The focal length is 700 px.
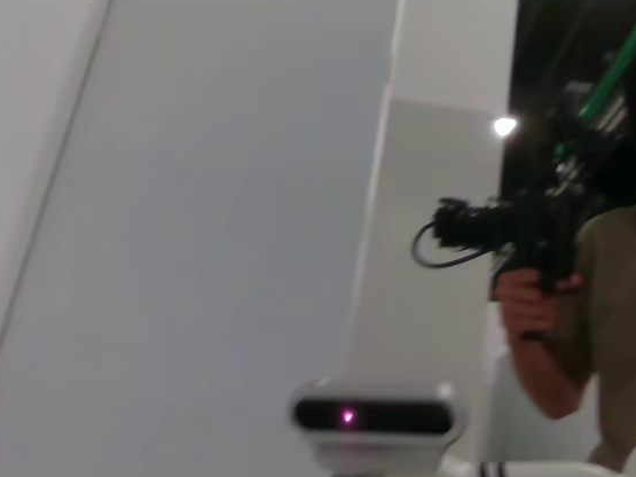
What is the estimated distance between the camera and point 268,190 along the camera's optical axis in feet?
2.79

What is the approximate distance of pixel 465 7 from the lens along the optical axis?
2.10m

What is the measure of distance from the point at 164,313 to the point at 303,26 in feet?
1.34

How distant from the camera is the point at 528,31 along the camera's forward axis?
4.08 meters

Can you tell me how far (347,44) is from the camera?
2.954 ft

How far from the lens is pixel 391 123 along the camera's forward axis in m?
2.03

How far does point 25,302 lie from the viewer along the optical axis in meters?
0.82

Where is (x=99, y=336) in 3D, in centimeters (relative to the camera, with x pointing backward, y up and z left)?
(-80.9, -11.3, 25.2)

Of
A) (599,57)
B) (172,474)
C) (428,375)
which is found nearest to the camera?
(172,474)

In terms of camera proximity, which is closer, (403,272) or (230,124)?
(230,124)

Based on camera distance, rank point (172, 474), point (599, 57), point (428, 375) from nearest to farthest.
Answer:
point (172, 474) < point (428, 375) < point (599, 57)

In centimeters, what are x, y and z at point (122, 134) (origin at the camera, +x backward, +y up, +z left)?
(-87.7, 13.1, 24.6)

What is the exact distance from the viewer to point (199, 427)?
0.78 meters

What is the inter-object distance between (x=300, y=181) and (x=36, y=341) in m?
0.36

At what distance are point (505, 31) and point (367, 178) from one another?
4.649 ft

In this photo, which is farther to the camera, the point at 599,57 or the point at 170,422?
the point at 599,57

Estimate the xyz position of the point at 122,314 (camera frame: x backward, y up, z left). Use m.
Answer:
(-0.814, -0.089, 0.228)

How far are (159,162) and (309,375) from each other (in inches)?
12.61

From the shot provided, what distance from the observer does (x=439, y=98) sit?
203.2 cm

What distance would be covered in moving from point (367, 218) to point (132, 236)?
0.929 ft

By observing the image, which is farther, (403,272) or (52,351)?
(403,272)

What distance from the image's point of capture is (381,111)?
87.4 cm

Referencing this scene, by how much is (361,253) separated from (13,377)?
42.2 centimetres
